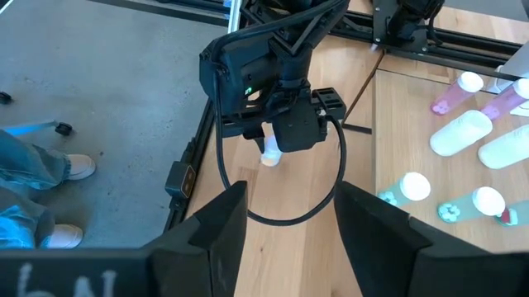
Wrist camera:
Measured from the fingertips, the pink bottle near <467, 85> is 32.2 centimetres away.
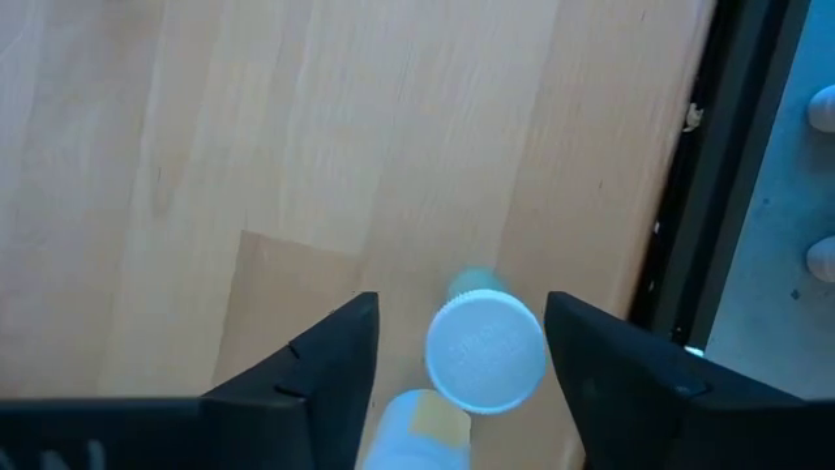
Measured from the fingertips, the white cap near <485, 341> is 2.0 centimetres away.
